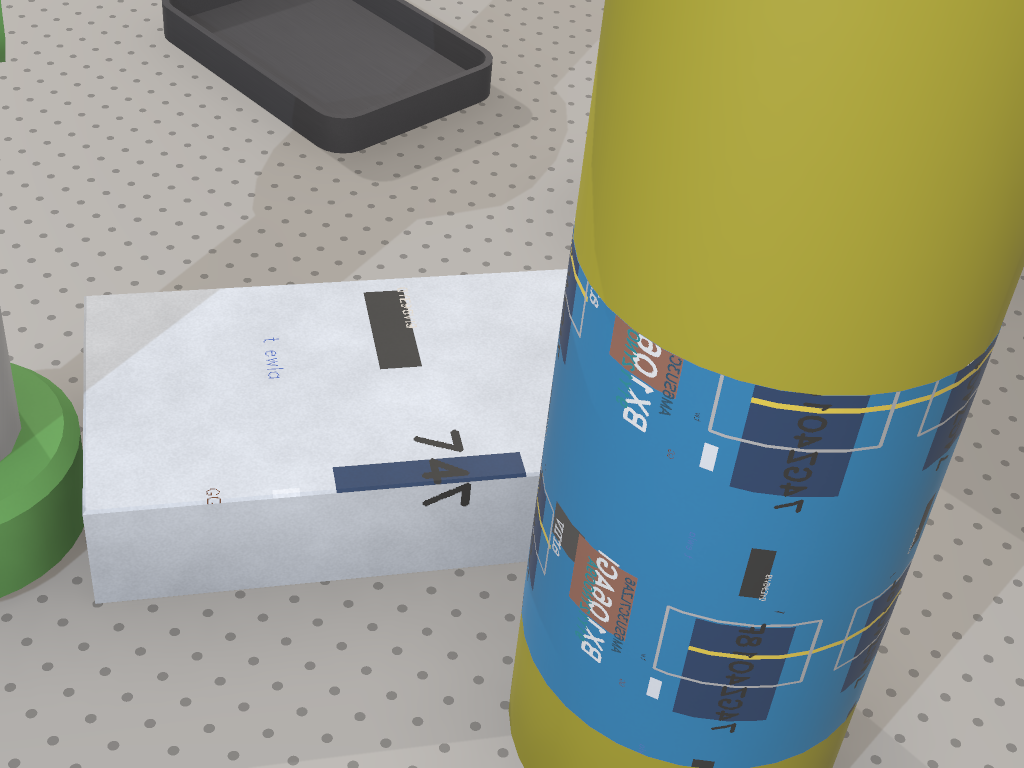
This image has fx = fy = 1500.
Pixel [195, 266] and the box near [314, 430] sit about 5 inches from each other.
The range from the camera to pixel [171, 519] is 16 inches.
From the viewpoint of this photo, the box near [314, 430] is 17 inches away.
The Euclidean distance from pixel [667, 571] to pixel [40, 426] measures 8 inches.
